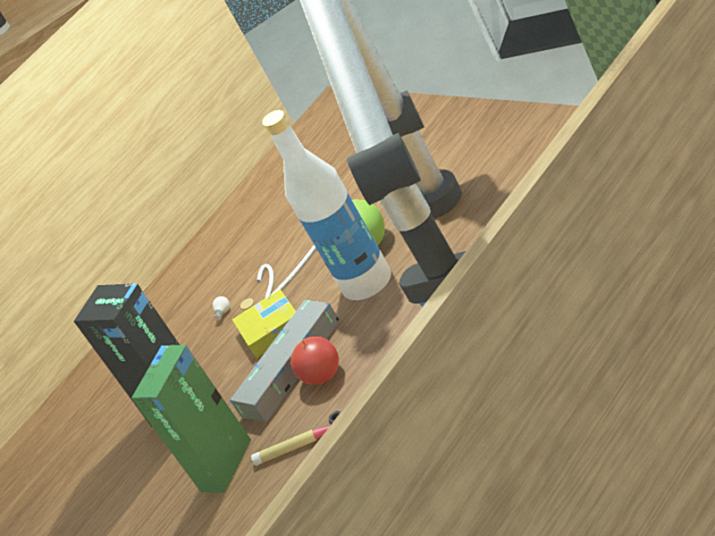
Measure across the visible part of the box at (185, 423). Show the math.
Real size ≈ 9.7 cm
Opposite edges: (163, 440), (222, 398)
Size in pixels = sqrt((222 - 163)^2 + (440 - 398)^2) = 72 px
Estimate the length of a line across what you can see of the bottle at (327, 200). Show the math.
Real size ≈ 7.3 cm
Opposite edges: (298, 217), (346, 190)
Size in pixels = sqrt((346 - 298)^2 + (217 - 190)^2) = 55 px
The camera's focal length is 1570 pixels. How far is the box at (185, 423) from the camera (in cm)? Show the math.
Distance from the camera = focal length * real size / size in pixels = 1570 * 9.7 / 72 = 211.5 cm
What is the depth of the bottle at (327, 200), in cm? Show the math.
Distance from the camera = focal length * real size / size in pixels = 1570 * 7.3 / 55 = 208.4 cm
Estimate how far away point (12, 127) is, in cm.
241.9
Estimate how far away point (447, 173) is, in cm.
226.4
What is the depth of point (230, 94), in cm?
273.1
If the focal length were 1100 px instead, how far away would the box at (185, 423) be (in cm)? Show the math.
Distance from the camera = focal length * real size / size in pixels = 1100 * 9.7 / 72 = 148.2 cm
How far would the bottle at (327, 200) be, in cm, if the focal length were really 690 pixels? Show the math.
Distance from the camera = focal length * real size / size in pixels = 690 * 7.3 / 55 = 91.6 cm
